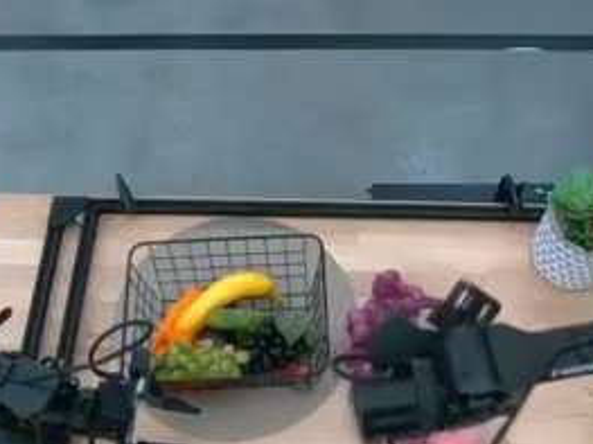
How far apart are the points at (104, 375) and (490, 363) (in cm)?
46.3
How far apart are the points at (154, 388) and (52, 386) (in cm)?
13.4
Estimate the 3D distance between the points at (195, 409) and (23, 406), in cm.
21.0
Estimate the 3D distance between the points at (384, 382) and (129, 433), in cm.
37.4
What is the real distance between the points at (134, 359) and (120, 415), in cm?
9.9
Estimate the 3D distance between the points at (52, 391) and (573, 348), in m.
0.549
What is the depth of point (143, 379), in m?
0.913
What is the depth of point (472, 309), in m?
0.765
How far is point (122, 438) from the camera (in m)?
0.884
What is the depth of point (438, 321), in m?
0.790
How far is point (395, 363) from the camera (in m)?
0.749
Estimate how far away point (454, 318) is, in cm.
78.0
